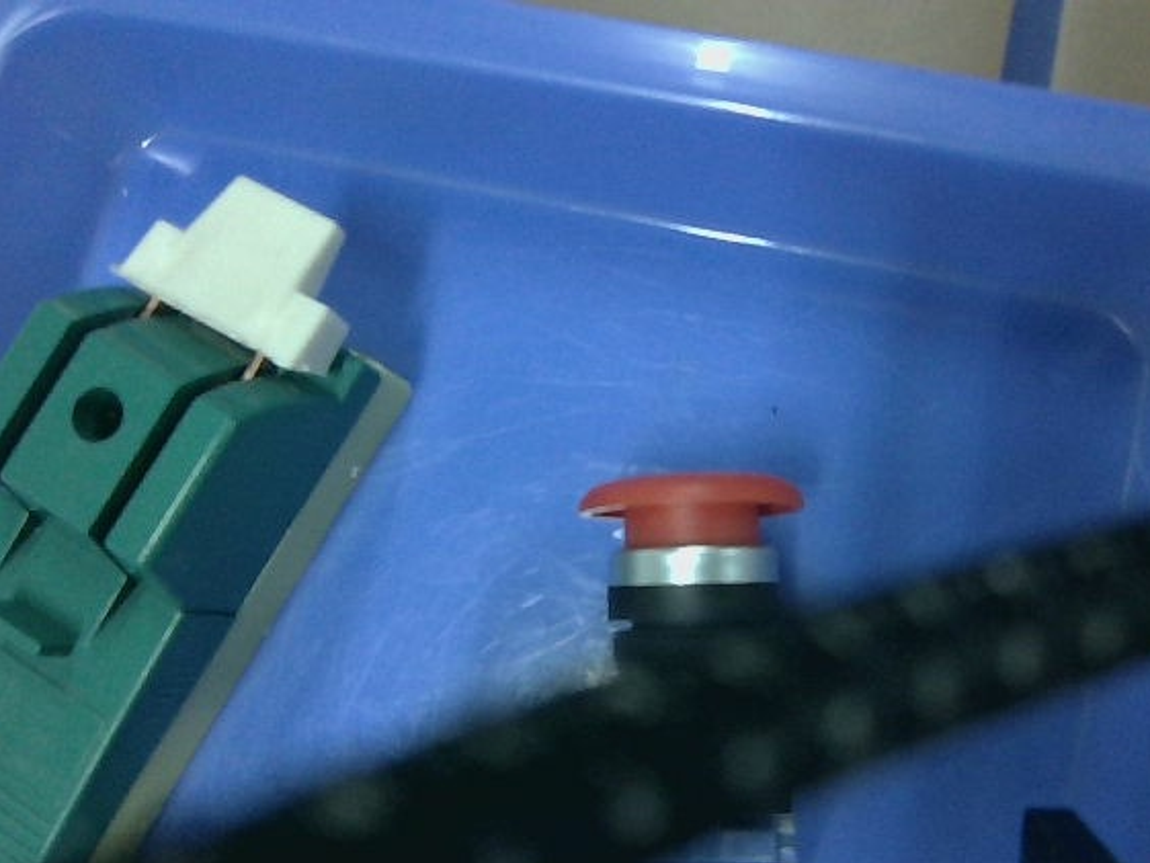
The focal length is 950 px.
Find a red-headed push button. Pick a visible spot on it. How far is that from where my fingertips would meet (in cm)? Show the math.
Where the fingertips would meet: at (733, 836), depth ≈ 16.0 cm
Red-headed push button: at (697, 507), depth ≈ 15.5 cm
Ahead = object depth − fingertip depth = 15.5 − 16.0 = -0.5 cm
Right of the fingertips ≈ -0.6 cm
Down from the fingertips ≈ -5.6 cm
Straight-line distance = √(ahead² + right² + down²) = √((-0.5)² + (-0.6)² + (-5.6)²) = 5.7 cm
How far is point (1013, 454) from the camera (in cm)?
17.7
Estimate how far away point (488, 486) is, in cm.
18.6
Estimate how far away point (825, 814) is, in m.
0.171
